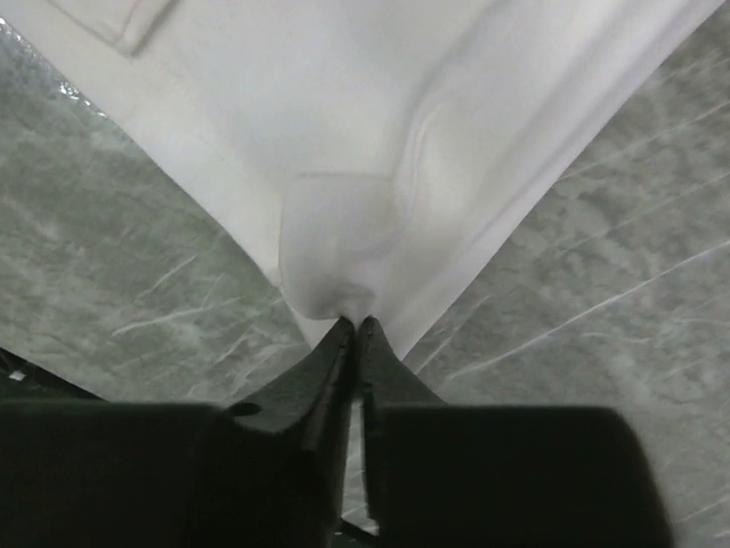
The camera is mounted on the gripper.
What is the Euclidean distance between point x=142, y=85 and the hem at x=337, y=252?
About 9.0cm apart.
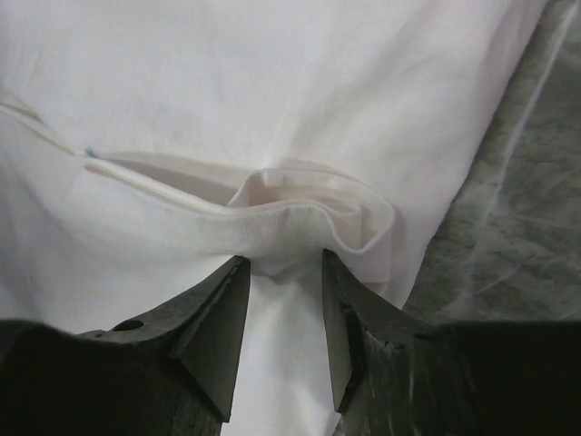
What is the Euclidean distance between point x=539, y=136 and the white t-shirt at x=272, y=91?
About 9.2cm apart.
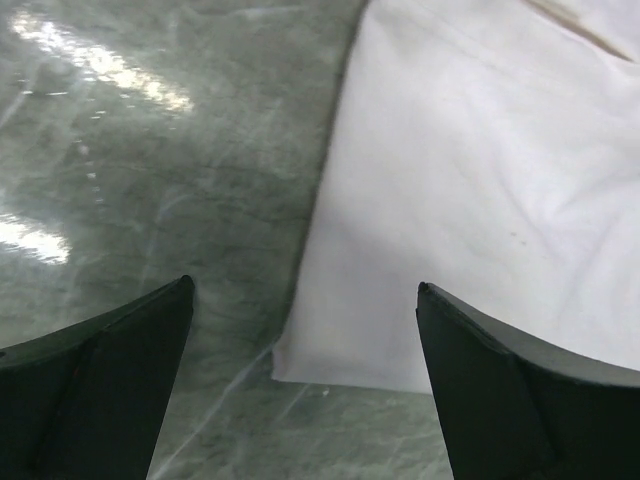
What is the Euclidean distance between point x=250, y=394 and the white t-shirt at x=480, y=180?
About 14.9cm apart.
